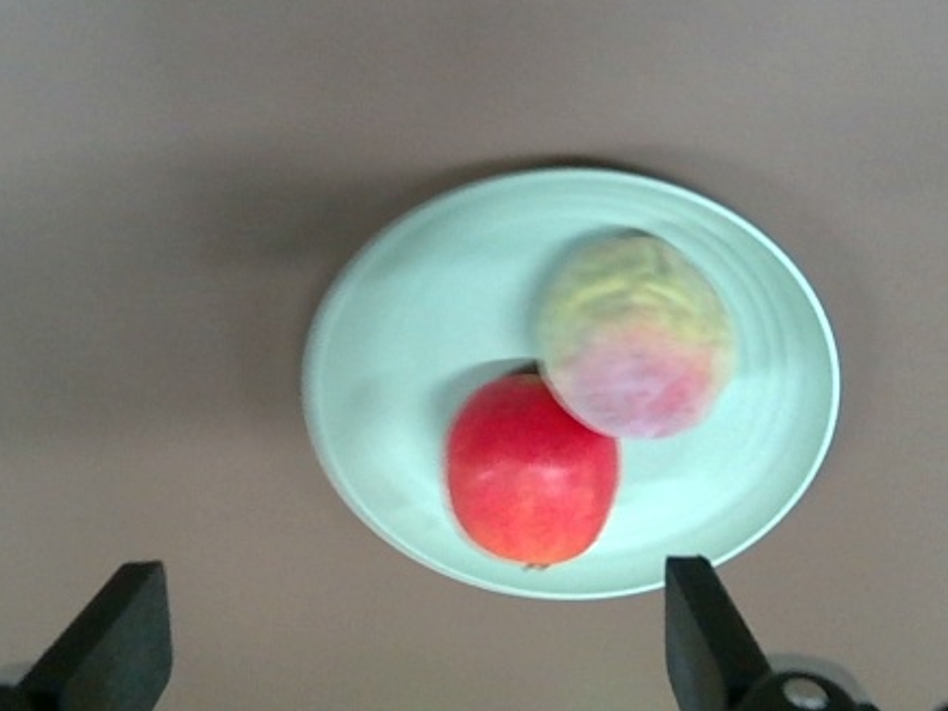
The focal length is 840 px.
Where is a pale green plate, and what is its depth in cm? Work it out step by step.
Pixel: (427, 318)
Edge pixels: (305, 383), (838, 383)
Size in the image = 838 - 305 = 533 px
Real size ≈ 23.1 cm
Depth = focal length × real size / size in the image = 840 × 23.1 / 533 = 36.4 cm
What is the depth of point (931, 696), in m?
0.469
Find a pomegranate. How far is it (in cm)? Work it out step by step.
Pixel: (533, 475)
Edge pixels: (457, 416), (597, 537)
Size in the image = √((597 - 457)² + (537 - 416)²) = 185 px
Real size ≈ 7.5 cm
Depth = focal length × real size / size in the image = 840 × 7.5 / 185 = 34.1 cm
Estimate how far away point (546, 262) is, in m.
0.355
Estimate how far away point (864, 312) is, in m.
0.361
